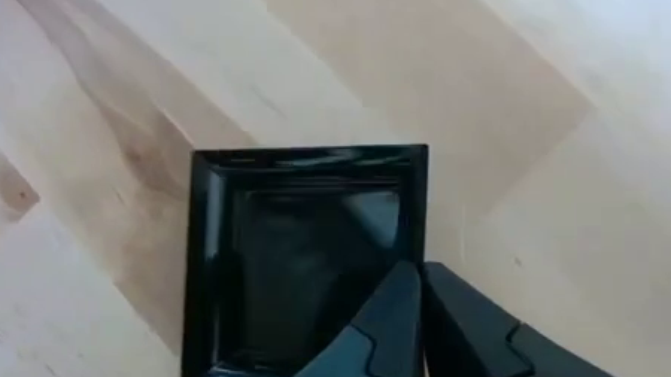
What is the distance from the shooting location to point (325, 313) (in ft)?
0.409

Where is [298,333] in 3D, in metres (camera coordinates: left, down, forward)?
(0.009, 0.038, 0.126)

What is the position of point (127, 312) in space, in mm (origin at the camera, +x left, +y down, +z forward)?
(59, 36, 144)

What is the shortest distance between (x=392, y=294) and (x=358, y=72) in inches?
2.99

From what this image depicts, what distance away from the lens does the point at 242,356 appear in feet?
0.418

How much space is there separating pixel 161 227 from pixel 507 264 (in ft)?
0.323

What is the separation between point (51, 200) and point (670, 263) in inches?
6.94

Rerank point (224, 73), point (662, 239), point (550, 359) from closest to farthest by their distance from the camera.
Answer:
point (550, 359) → point (662, 239) → point (224, 73)

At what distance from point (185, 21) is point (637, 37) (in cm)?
13.1

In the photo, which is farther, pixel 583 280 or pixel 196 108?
pixel 196 108

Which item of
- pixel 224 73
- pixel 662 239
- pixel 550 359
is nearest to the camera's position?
pixel 550 359

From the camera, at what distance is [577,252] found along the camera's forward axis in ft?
0.402

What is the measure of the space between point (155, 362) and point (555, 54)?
14.2 centimetres

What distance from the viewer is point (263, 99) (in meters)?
0.145

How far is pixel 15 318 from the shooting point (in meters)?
0.150

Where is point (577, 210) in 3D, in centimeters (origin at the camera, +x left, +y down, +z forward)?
(-6.5, 0.6, 12.4)

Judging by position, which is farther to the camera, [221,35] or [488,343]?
[221,35]

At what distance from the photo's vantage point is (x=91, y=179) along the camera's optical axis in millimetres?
151

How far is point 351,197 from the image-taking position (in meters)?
0.125

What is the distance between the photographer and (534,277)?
0.124 m

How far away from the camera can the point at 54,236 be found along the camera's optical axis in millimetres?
151

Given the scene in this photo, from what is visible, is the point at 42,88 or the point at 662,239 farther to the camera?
the point at 42,88

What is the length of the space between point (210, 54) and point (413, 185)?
0.075 m
